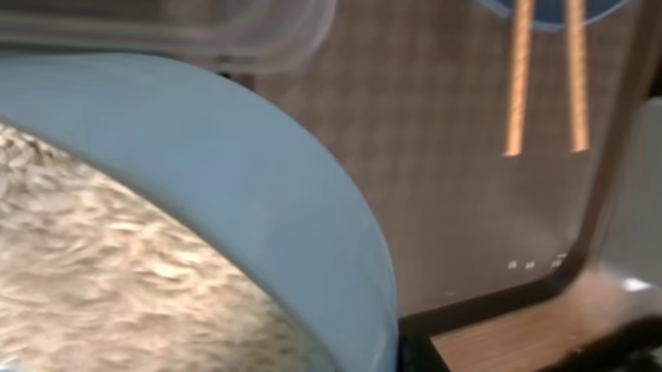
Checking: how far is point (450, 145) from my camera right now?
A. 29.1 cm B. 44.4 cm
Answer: A. 29.1 cm
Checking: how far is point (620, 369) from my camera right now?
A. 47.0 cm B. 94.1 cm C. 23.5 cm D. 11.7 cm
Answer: A. 47.0 cm
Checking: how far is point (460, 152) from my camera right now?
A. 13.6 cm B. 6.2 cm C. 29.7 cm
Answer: C. 29.7 cm
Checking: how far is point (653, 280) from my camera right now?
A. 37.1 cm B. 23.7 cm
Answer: A. 37.1 cm
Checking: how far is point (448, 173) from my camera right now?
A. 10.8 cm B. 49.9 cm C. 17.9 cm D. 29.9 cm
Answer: D. 29.9 cm
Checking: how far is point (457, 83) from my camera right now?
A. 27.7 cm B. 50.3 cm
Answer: A. 27.7 cm
